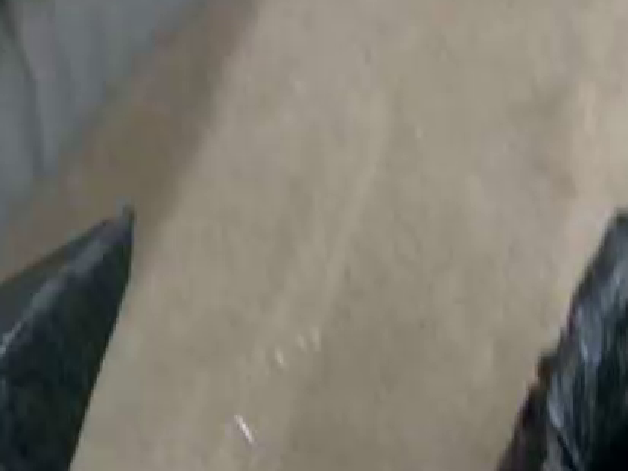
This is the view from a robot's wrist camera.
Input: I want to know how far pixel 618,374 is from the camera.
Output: 23.1 cm.
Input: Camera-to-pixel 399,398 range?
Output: 51.1 cm.
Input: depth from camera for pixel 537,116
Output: 64.8 cm.
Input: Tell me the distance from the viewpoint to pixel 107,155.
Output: 60.2 cm.
